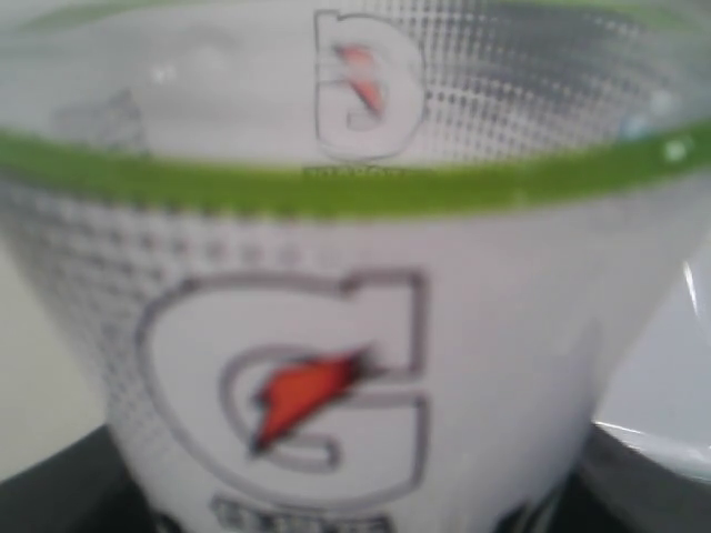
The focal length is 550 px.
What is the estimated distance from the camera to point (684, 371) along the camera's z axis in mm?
223

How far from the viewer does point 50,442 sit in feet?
0.670

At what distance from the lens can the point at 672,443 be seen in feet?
0.648

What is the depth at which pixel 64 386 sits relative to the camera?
8.75 inches

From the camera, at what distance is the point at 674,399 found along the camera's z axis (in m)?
0.213

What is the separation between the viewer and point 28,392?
22.1 centimetres

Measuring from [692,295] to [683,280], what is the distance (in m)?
0.010

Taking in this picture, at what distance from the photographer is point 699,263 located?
0.267 metres

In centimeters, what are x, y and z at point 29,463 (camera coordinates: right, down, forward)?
(-11.6, 8.0, 19.8)

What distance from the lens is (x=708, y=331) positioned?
0.238 metres

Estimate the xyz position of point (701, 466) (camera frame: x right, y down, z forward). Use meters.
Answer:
(0.117, 0.076, 0.185)

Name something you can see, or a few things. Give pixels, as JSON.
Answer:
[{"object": "blurred label", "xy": [334, 334]}]
